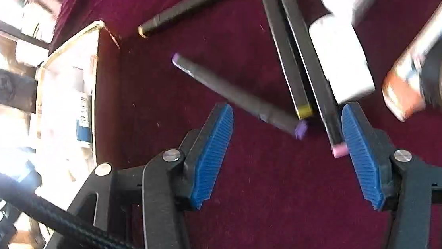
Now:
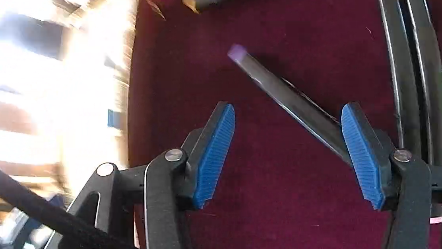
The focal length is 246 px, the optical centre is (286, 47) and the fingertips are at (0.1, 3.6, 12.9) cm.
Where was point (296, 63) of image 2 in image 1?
[216, 59]
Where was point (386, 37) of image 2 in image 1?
[270, 28]
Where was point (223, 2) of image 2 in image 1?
[163, 27]
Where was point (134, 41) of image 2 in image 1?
[101, 63]
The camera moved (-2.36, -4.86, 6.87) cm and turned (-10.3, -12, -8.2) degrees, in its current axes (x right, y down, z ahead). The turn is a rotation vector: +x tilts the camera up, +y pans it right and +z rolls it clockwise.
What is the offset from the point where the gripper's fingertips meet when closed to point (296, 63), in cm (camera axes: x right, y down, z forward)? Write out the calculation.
Match in image 1: (216, 59)
Lens distortion: small
Without the rotation = (216, 59) rotated by (10.3, 12, 8.2) degrees = (271, 9)
Parallax in y = 9 - 63 = -54 px
Pixels from centre = 9 - 47 = -38 px
Depth = (focal length · move down - pixels from centre · move ahead) / parallax = (246 · (-4.86) - (-38) · 6.87) / (-54) = (-1195.56 - (-261.06)) / (-54) = -934.5 / (-54) = 17.3 cm
Right of the camera = (x - centre x) · depth / focal length = (296 - 286) · 17.3 / 246 = 0.7 cm
Down from the camera = (y - centre y) · depth / focal length = (63 - 47) · 17.3 / 246 = 1.1 cm
From the fingertips = (right, down, depth) - fingertips = (0.7, 1.1, 17.3) - (0.1, 3.6, 12.9) = (0.6, -2.5, 4.4) cm
Would the fingertips close on that exact spot? no
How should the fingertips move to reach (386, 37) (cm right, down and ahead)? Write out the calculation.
Match in image 1: (270, 28)
Lens distortion: too large to triangulate
Depth by eye ≈ 13.4 cm
Right of the camera ≈ 5.8 cm
Down from the camera ≈ -0.6 cm
From the fingertips = (right, down, depth) - fingertips = (5.8, -0.6, 13.4) - (0.1, 3.6, 12.9) = (5.7, -4.2, 0.5) cm
Would the fingertips close on that exact spot? no
